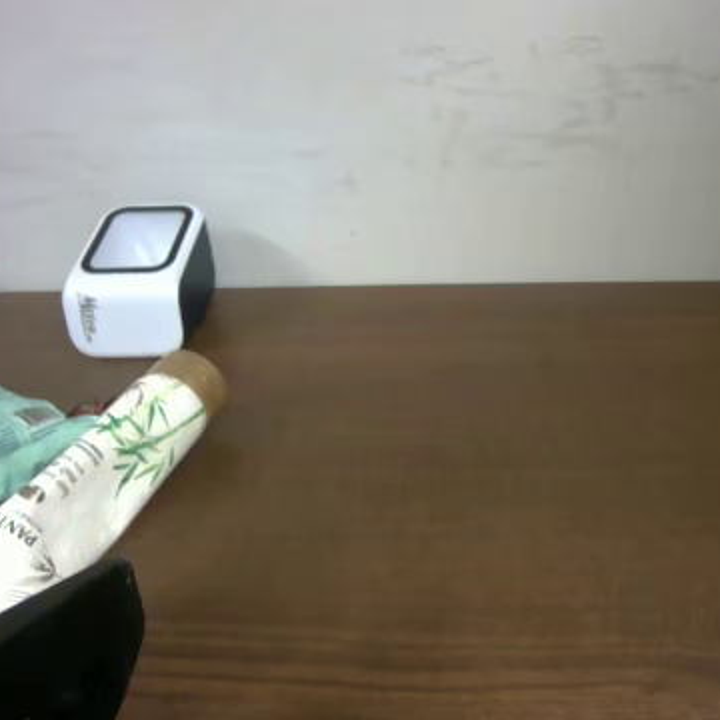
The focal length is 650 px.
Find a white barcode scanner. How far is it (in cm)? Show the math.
Location: (139, 283)
Edges: (67, 282), (213, 282)
Span in the image = 213 - 67 = 146 px
Actual span: about 11.6 cm
Depth = focal length * actual span / span in the image = 650 * 11.6 / 146 = 51.6 cm
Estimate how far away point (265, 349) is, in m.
0.524
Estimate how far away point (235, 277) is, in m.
0.632
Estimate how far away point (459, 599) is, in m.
0.303
